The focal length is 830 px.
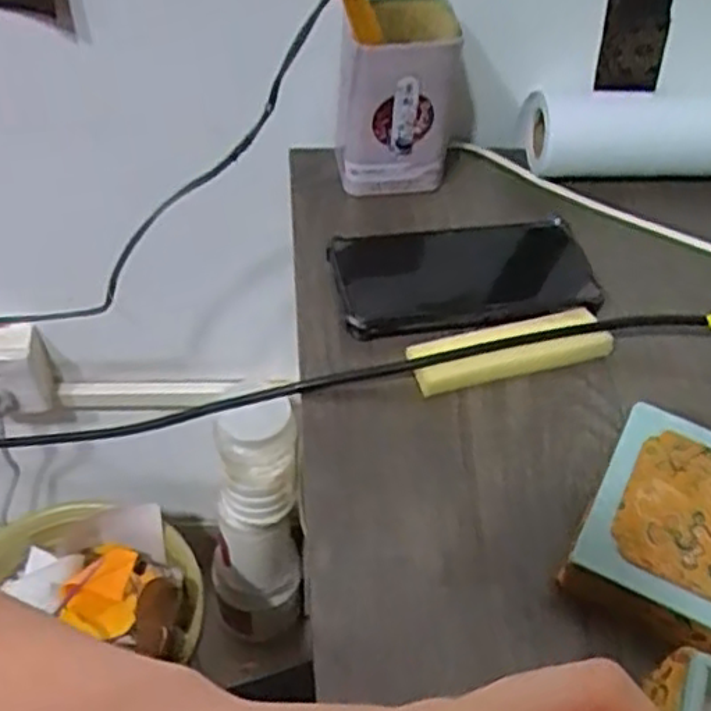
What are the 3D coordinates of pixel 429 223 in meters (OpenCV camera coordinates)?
(0.050, -0.089, 0.566)

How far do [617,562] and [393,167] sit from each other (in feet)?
1.01

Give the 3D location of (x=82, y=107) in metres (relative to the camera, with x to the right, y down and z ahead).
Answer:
(-0.216, -0.196, 0.668)

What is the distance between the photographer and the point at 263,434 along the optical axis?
797 mm

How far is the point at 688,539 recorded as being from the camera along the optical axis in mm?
401

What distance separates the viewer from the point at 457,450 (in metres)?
0.46

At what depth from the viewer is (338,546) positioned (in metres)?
0.42

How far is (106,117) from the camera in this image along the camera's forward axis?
27.05 inches

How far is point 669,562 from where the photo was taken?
393 millimetres

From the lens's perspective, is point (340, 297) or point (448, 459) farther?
point (340, 297)

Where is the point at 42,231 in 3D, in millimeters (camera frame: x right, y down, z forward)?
(-312, -123, 837)

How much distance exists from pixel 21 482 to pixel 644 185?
74.0 cm

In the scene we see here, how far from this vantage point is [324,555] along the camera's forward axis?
41.3cm

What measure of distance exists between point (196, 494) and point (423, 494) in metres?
0.64

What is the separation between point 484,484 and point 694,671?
0.14 m

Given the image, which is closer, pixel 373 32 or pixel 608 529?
pixel 608 529

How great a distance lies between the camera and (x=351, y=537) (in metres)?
0.42

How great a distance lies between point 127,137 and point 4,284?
0.750ft

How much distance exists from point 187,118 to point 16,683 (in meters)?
0.58

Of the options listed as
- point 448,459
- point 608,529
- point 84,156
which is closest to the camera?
point 608,529

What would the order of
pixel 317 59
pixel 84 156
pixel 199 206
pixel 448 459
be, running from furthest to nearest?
pixel 84 156, pixel 199 206, pixel 317 59, pixel 448 459

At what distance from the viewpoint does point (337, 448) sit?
46.3 cm

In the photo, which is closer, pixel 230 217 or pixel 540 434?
pixel 540 434
